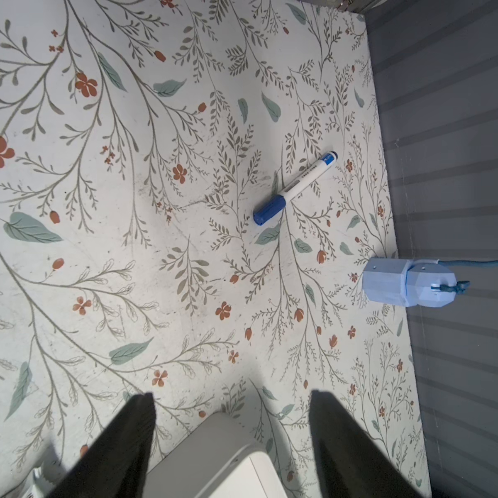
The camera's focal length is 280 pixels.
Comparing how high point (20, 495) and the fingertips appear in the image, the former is lower.
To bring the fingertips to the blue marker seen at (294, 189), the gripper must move 0.07 metres right, 0.00 metres up and 0.23 metres forward.
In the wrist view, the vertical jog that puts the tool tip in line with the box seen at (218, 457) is 0.15 metres down.
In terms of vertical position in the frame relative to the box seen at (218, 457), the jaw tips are further up.
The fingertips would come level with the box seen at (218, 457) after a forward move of 0.07 metres.
